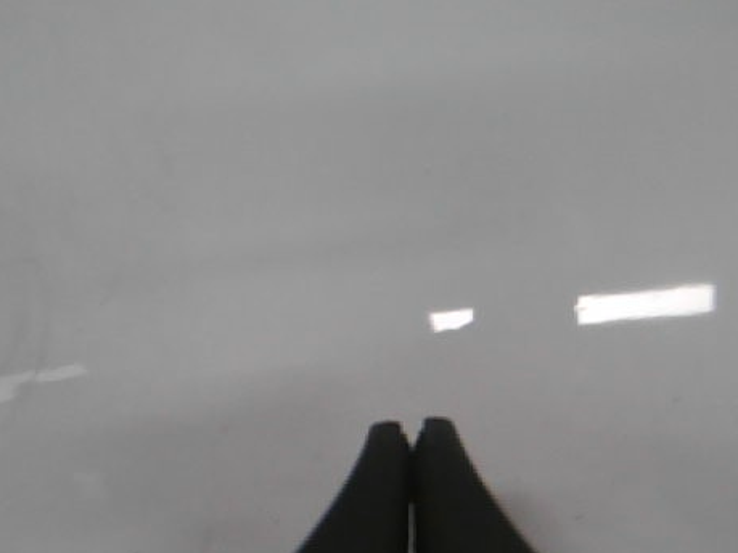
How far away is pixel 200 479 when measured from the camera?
0.592ft

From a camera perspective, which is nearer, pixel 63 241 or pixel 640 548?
pixel 640 548

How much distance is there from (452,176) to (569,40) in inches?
1.45

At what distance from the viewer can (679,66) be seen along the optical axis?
0.157 metres

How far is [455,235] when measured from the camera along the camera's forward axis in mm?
167

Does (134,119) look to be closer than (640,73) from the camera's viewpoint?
No

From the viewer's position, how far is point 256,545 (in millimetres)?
179

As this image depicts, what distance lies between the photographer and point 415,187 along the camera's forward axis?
16.9 cm

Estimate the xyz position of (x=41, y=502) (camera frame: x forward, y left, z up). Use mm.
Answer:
(188, 75, -52)

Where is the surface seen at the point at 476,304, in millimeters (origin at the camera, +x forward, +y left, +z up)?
(167, -23, -6)

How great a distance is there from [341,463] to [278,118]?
0.077 metres

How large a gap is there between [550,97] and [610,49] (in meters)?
0.015

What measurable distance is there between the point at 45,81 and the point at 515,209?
110 millimetres

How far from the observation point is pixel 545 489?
165mm

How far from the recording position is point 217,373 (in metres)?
0.179

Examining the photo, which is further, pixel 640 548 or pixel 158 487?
pixel 158 487

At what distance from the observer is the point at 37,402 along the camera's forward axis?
0.615ft

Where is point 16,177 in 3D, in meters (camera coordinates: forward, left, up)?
(0.186, 0.080, 0.023)

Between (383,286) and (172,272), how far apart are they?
0.048m

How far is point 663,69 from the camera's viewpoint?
15.8 centimetres
